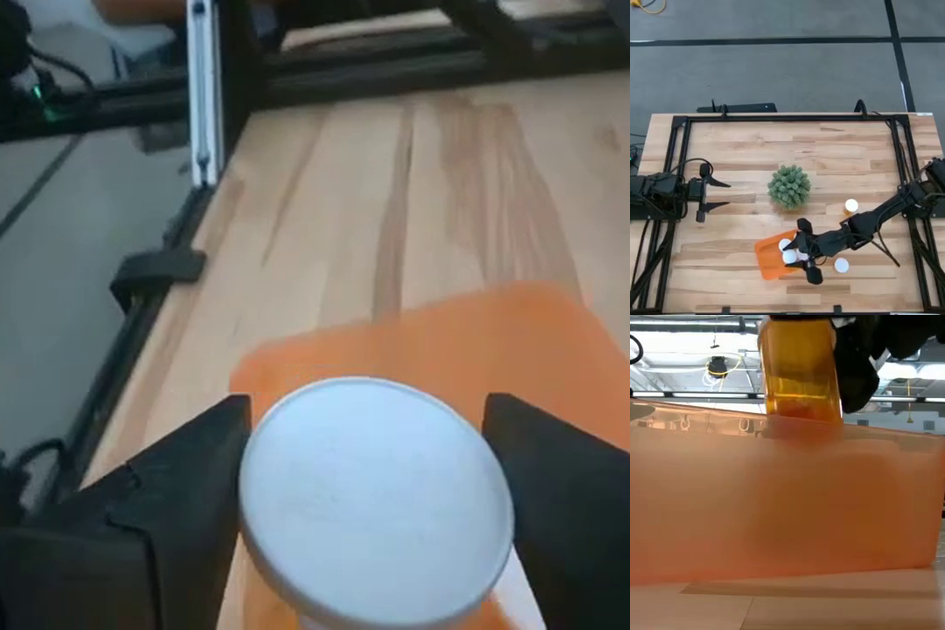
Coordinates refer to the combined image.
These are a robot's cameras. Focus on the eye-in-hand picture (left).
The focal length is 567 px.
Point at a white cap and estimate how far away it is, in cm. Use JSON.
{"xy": [377, 459], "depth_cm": 9.2}
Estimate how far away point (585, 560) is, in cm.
7.2
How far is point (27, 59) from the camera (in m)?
0.54
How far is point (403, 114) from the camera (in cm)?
44.7
